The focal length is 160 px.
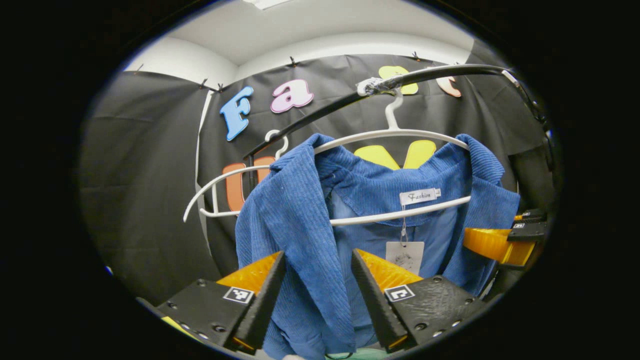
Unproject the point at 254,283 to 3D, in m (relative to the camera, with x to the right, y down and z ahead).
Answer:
(-0.041, 0.071, 0.076)

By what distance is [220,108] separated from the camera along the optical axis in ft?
2.308

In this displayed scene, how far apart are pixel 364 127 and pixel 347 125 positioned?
68mm

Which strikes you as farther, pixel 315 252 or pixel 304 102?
pixel 304 102

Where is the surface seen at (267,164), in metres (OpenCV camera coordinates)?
(-0.218, -0.093, 0.633)

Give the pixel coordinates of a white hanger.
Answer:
(399, 133)

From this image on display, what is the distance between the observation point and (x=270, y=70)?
2.168 feet

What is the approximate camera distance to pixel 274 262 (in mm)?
110

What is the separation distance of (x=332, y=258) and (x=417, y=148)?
1.952ft

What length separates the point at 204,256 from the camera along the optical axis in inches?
22.87

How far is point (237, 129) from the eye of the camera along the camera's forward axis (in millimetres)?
667

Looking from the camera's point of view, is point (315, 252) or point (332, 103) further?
point (332, 103)

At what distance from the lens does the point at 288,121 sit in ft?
2.071

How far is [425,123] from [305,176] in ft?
2.199

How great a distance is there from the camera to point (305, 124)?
24.0cm

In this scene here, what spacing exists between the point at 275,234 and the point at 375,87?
19.9 cm

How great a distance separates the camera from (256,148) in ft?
1.188

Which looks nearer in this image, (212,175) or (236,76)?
(212,175)
